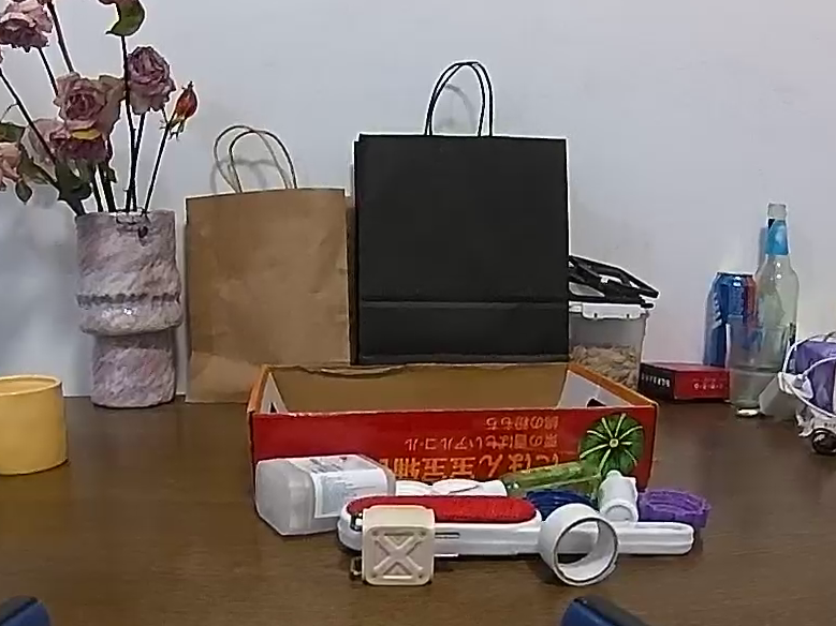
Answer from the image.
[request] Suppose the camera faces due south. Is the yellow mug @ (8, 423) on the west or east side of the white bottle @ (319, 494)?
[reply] east
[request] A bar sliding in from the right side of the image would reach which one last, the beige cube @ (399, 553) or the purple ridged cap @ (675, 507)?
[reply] the beige cube
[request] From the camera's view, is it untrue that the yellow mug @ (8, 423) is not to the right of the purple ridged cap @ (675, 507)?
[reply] no
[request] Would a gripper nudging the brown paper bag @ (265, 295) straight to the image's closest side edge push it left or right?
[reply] left
